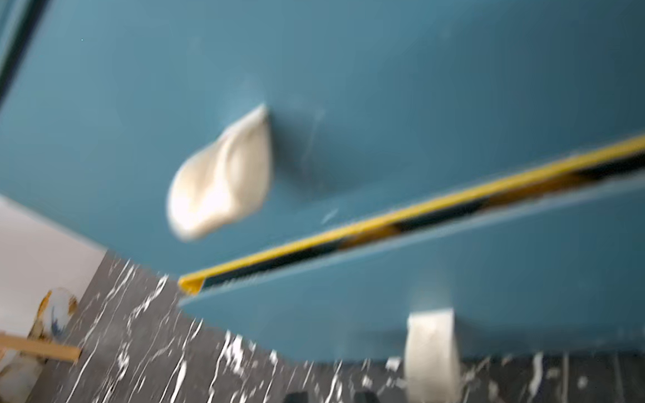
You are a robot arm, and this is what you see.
Operator: what's the real distance the spot at (102, 131) to the bottom drawer seen at (622, 263)
In inches, please.
Robot: 4.4 inches
Operator: what's the real distance the spot at (103, 57) to the spot at (385, 150)
In inches, please.
Robot: 2.0 inches
Operator: what's the real distance the spot at (122, 195) to the spot at (500, 166)
In inches, please.
Robot: 3.6 inches
Operator: what's the real distance the spot at (15, 156) to the spot at (129, 183)
In inches, please.
Robot: 1.2 inches
Operator: Tell me which of the spot at (122, 195) and the spot at (385, 150) sits nearer to the lens.
Robot: The spot at (385, 150)
Operator: From where this photo was taken, how far away is the bottom drawer seen at (622, 263)? In inches, please.
Robot: 3.0 inches
